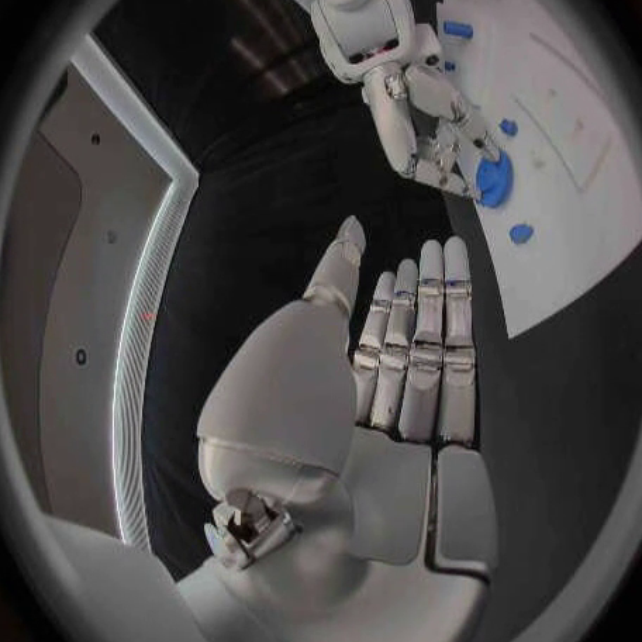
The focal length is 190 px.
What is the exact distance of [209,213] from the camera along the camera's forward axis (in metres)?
1.203

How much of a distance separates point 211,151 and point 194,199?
16.68 inches

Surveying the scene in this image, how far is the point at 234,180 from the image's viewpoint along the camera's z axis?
1224 millimetres

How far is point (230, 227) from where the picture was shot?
41.54 inches

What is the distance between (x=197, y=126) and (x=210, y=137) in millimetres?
154

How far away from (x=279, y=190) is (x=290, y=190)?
8.3 centimetres

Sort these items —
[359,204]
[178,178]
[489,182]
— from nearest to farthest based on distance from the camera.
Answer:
1. [489,182]
2. [359,204]
3. [178,178]

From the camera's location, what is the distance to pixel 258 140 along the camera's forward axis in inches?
53.48

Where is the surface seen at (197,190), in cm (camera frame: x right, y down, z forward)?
(-116.1, -95.9, 142.2)

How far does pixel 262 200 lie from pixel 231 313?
0.575 m

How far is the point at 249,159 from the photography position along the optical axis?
1.256 metres

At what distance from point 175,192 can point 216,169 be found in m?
0.414

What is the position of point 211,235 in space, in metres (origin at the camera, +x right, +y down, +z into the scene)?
(-0.719, -0.441, 1.098)

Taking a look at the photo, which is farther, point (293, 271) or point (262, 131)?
point (262, 131)

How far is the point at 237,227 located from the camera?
103.0 cm

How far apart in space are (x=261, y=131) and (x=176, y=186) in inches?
32.92

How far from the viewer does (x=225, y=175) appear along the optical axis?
130.9 centimetres

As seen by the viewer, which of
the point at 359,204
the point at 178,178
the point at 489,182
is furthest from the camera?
the point at 178,178

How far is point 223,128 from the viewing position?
1.256m

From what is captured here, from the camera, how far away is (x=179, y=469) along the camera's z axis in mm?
728

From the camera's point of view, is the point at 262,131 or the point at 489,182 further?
the point at 262,131

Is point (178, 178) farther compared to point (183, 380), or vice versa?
point (178, 178)

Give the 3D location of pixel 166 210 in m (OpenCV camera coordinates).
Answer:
(-1.278, -0.713, 1.183)
